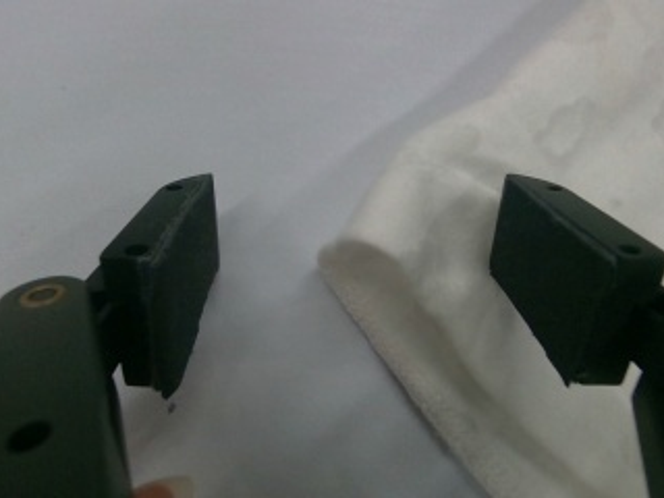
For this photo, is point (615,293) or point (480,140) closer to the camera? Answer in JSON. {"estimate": "point (615,293)"}
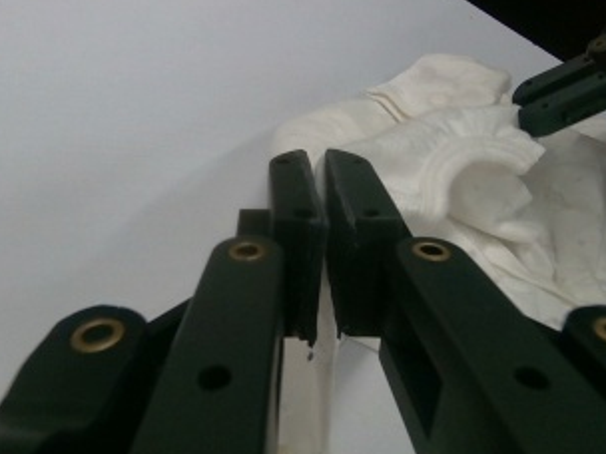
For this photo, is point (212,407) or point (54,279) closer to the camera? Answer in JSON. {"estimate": "point (212,407)"}
